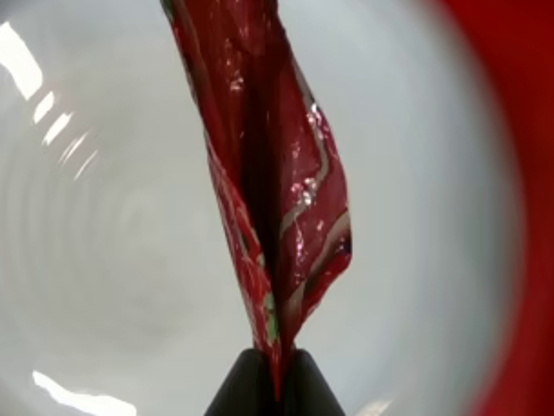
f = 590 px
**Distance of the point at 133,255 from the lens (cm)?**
17.5 centimetres

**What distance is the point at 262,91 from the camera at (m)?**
0.080 metres

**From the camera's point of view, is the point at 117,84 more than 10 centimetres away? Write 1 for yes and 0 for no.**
1

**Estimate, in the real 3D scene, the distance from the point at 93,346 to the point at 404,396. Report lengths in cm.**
9.2 centimetres

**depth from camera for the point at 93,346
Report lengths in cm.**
18.2 centimetres

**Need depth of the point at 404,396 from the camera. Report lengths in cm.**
16.2 centimetres

